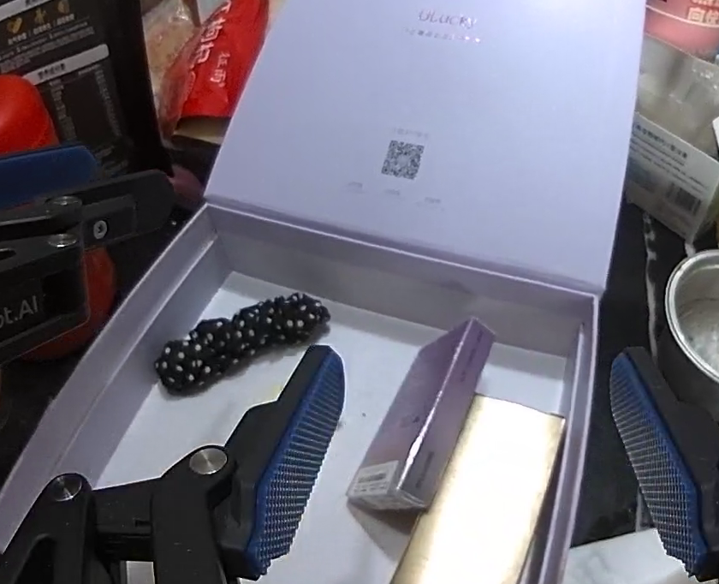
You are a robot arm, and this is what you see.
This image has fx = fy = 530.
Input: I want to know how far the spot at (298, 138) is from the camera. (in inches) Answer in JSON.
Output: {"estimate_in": 11.0}
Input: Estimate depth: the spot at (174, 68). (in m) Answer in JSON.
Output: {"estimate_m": 0.342}
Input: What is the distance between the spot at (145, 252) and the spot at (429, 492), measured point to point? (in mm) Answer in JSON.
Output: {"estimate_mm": 264}
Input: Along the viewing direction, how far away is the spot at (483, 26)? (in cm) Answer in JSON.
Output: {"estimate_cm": 25.8}
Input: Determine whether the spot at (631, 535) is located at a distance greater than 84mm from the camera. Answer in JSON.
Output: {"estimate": true}
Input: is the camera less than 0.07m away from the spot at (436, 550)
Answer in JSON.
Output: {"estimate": false}
